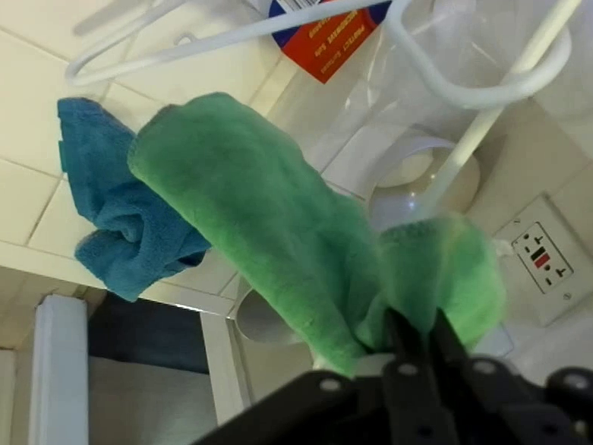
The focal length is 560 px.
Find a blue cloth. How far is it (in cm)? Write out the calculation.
Position in the image: (124, 204)
Endpoints: (60, 130), (161, 279)
Size in the image = √((161 - 60)² + (279 - 130)²) = 180 px
Actual size ≈ 16.3 cm
Distance = focal length · actual size / size in the image = 560 · 16.3 / 180 = 50.7 cm
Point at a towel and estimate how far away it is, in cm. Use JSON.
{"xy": [276, 204], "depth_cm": 18.1}
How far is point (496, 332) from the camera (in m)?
0.571
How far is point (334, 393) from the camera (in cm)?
11.7
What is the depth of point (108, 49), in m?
0.451
